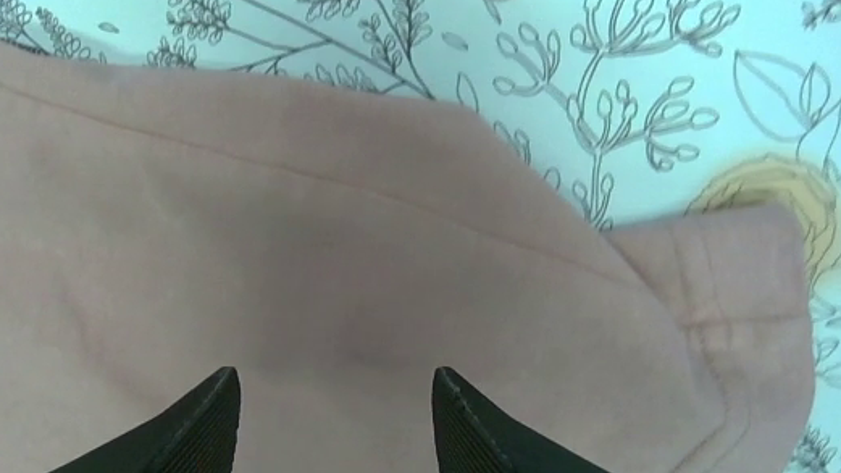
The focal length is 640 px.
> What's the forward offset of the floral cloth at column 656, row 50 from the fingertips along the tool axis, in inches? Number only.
2.3
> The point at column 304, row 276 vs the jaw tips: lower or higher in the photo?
higher
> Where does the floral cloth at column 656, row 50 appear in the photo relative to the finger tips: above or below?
above
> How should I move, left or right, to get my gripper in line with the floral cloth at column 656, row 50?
right
